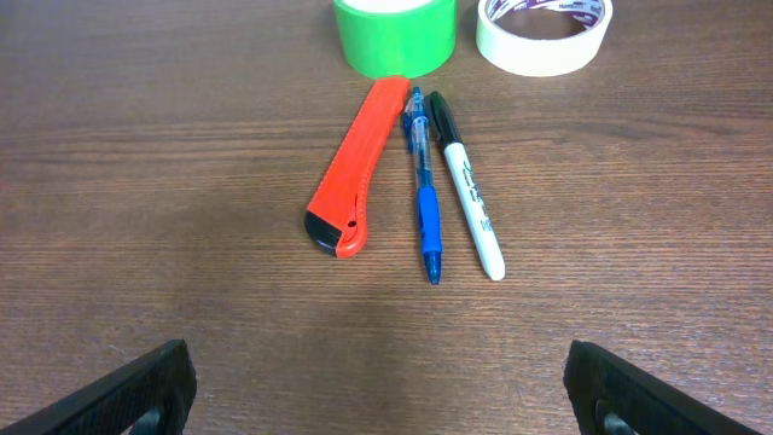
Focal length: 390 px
Input: If the end effector should aim straight at the green roll, what in-plane move is needed?
Output: Right 0.010 meters / up 0.068 meters.
Input: What is the remaining forward travel for the fingers to reach the green roll?
Output: Roughly 0.220 meters.
